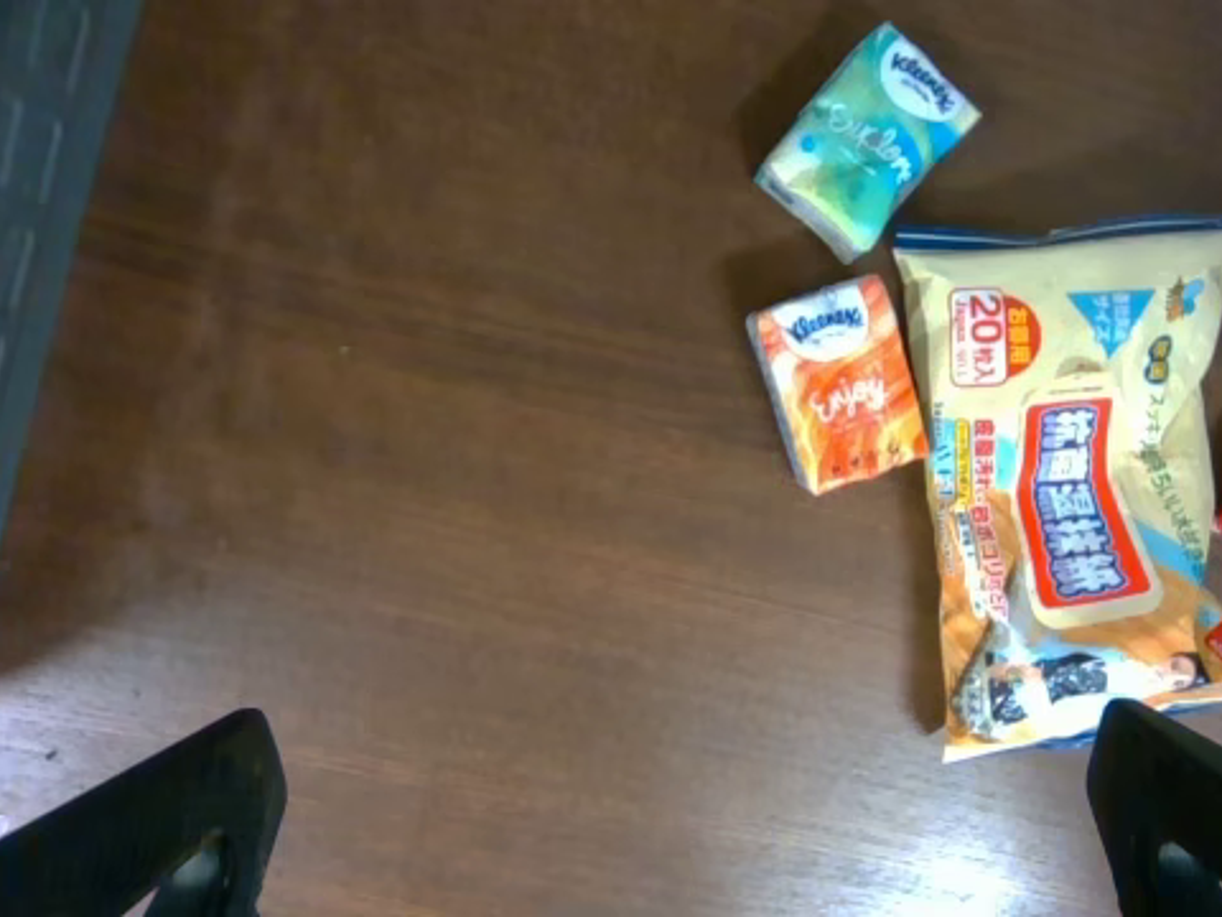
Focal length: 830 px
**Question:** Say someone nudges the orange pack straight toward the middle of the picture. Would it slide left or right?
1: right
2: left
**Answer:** 2

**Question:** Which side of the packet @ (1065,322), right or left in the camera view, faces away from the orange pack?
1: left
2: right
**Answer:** 2

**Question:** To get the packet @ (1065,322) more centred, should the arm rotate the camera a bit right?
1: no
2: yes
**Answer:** 2

